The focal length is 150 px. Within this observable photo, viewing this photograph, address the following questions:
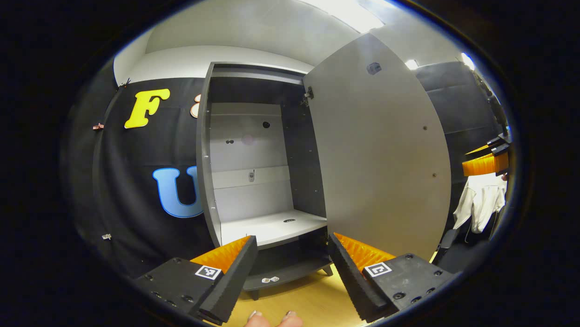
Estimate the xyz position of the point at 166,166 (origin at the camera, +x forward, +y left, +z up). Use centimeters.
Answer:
(59.0, 65.0, -1.6)

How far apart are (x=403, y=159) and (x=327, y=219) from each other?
0.334 metres

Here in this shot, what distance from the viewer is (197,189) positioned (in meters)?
0.662

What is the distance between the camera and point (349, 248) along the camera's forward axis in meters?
0.105

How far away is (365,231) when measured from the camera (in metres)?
0.327

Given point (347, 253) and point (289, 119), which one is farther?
point (289, 119)

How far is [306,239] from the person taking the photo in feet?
1.982

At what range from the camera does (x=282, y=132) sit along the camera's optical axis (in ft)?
2.421

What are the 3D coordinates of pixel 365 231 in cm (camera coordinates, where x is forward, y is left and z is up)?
(32.7, -20.4, -20.7)

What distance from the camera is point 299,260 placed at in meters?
0.483

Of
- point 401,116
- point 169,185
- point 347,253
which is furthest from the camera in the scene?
point 169,185

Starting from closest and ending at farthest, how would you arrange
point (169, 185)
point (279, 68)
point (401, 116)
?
point (401, 116) < point (279, 68) < point (169, 185)

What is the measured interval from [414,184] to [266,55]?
6.581 ft

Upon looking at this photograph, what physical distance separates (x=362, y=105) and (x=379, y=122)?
0.236 feet

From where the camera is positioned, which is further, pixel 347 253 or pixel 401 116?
pixel 401 116

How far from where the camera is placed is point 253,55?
1.265 meters

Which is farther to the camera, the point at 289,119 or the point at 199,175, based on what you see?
the point at 289,119

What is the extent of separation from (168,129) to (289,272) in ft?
3.273

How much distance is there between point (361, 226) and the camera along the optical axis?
0.337 meters

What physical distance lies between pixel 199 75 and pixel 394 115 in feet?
4.183

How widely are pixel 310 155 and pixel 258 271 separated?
0.554 metres

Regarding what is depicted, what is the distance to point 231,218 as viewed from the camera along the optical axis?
0.575 metres

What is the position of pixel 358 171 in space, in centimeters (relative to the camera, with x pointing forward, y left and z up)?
(35.1, -17.5, -2.2)
